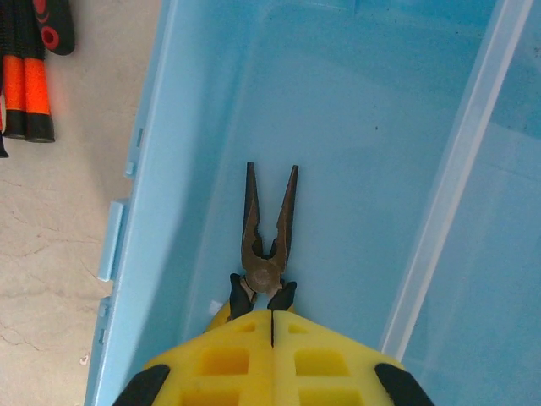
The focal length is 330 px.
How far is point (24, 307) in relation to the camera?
0.229 m

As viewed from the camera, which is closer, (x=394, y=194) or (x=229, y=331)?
(x=229, y=331)

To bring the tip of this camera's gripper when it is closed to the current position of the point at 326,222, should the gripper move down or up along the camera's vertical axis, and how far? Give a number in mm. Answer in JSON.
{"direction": "up", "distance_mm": 25}

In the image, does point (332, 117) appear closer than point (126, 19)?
Yes

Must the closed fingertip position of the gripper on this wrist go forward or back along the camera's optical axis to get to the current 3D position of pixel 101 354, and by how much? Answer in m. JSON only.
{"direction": "forward", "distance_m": 0.039}

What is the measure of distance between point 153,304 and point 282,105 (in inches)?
4.65

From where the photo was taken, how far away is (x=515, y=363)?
0.536 feet

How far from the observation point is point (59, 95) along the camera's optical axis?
205 mm

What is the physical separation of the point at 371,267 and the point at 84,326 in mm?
188

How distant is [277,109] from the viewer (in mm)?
173

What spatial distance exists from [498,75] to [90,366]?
0.166 meters

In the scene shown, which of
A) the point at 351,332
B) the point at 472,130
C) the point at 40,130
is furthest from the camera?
the point at 40,130

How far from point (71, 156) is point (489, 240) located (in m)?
0.241

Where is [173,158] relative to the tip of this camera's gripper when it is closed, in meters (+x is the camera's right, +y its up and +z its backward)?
(-0.040, 0.054, -0.044)

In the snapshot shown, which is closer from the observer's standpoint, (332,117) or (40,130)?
(332,117)

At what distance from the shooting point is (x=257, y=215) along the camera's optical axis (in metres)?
0.177

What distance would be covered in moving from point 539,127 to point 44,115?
0.265m

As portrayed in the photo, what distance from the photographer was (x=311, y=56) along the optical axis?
0.549 ft

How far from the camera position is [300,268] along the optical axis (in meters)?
0.179

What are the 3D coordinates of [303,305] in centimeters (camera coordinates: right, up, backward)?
(2.0, -5.5, -18.1)

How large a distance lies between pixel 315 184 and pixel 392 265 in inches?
2.24

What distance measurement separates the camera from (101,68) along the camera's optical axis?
197mm

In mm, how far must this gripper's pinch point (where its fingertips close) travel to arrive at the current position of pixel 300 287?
90

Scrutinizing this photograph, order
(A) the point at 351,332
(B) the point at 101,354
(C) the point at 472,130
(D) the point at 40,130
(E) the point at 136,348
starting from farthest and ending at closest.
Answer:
(D) the point at 40,130 > (A) the point at 351,332 > (E) the point at 136,348 > (B) the point at 101,354 > (C) the point at 472,130

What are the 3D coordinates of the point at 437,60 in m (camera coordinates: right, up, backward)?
(0.081, 0.068, -0.156)

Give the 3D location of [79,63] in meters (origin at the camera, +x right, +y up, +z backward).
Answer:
(-0.114, 0.086, -0.200)

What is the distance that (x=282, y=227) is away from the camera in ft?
0.571
